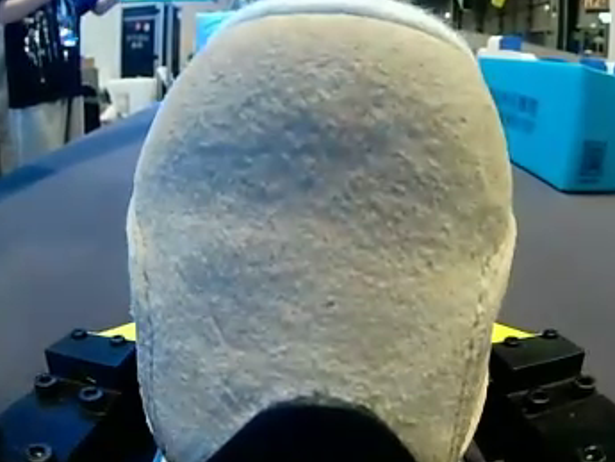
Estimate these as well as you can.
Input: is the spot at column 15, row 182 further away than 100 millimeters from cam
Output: Yes.
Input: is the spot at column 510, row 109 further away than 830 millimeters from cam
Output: No.
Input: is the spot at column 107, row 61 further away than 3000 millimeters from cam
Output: Yes.
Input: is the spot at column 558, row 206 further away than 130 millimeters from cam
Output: Yes.
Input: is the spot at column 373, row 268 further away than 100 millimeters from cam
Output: No.
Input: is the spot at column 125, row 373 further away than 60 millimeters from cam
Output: Yes.
